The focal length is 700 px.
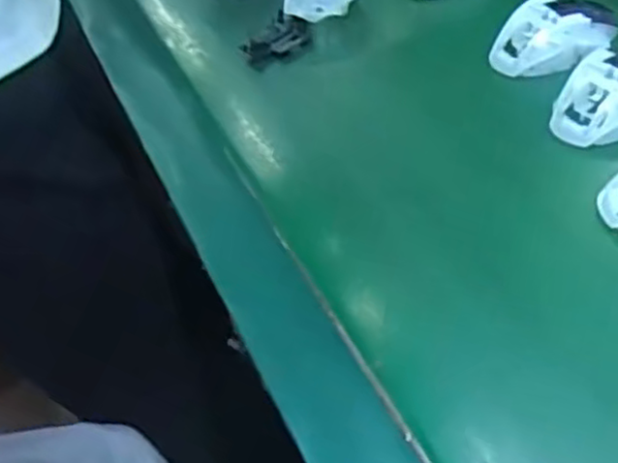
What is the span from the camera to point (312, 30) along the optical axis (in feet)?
2.159

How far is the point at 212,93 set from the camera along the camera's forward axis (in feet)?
2.120

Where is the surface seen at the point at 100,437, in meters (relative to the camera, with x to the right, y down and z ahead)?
(-0.155, 0.157, 0.563)

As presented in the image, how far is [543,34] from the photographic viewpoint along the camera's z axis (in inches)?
21.62

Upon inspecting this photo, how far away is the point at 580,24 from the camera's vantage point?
21.42 inches

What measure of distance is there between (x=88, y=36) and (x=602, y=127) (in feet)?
1.690

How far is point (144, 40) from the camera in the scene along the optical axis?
0.710m

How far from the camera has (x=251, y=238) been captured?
1.602ft

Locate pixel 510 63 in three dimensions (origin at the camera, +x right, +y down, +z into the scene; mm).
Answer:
(168, -140, 561)

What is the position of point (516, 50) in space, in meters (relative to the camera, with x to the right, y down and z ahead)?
(0.173, -0.151, 0.562)

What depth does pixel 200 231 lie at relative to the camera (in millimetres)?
499

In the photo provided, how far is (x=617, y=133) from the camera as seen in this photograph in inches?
18.89

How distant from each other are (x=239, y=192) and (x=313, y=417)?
0.645 ft

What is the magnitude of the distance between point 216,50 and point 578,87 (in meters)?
0.352

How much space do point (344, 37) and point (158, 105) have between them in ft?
0.586

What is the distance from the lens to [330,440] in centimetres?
37.9
